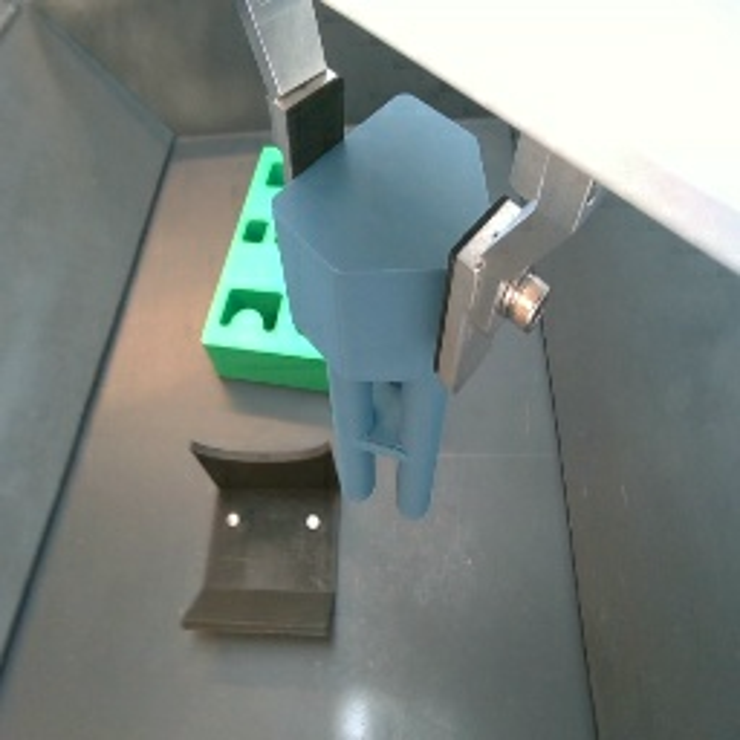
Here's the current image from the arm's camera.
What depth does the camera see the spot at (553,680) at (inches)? 13.9 inches.
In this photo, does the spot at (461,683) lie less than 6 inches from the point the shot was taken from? No.
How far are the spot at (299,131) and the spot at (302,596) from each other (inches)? 12.6 inches.
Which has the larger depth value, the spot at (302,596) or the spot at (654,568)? The spot at (302,596).
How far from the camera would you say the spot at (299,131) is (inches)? 5.5 inches.
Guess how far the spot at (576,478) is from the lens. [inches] 15.7 inches.
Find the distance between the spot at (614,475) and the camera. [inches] 14.7 inches.
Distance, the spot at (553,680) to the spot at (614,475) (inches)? 5.3 inches.
